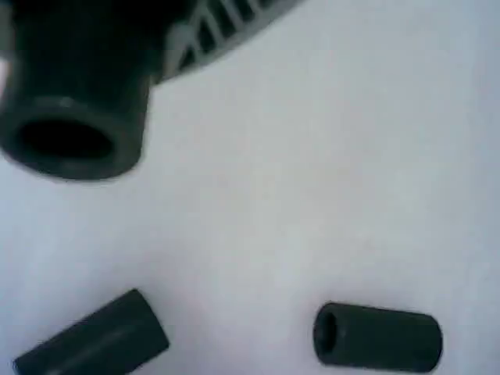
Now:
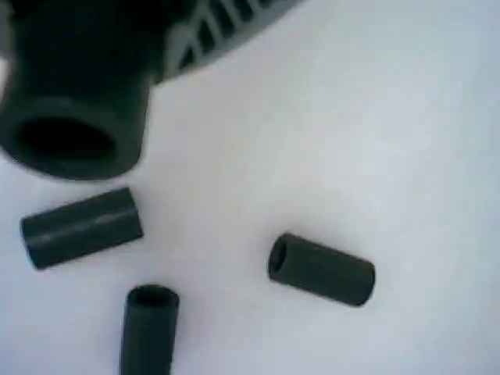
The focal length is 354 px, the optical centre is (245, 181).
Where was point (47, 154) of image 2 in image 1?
on the gripper
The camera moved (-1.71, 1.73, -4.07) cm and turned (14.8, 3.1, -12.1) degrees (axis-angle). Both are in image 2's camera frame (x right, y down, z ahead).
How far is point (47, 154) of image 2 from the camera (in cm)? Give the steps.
In image 1: it moves with the camera, so can't triangulate
Depth ≈ 6.5 cm
